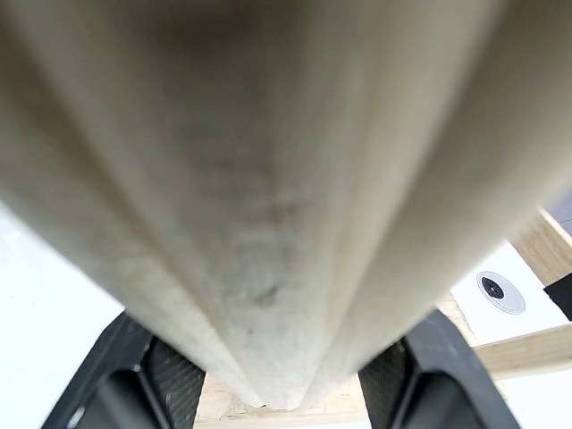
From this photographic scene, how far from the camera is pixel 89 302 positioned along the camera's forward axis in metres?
0.210

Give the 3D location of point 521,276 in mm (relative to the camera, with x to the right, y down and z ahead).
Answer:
(303, 56, 343)

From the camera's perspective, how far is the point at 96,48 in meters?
0.044

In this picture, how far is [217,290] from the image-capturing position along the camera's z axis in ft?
0.173

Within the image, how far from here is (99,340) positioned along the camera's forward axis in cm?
5.8

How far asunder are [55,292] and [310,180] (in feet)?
0.817

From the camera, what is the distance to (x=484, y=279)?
32.6cm

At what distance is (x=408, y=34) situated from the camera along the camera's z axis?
0.038m

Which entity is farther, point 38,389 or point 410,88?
point 38,389

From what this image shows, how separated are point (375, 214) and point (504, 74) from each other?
0.088 feet

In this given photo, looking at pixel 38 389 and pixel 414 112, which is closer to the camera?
pixel 414 112

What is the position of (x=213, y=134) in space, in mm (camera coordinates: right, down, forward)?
(-11, -15, 42)

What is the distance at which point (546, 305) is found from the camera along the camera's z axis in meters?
0.318

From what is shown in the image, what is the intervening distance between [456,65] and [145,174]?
0.165 feet

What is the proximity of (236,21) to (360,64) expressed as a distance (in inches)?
0.73

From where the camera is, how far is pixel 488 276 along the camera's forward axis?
12.99 inches

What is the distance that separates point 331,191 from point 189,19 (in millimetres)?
32

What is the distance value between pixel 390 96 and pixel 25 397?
0.243 meters

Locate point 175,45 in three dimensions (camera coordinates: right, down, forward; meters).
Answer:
(-0.016, -0.028, 0.041)

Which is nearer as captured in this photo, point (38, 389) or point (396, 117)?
point (396, 117)

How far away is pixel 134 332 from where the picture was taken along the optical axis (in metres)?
0.059
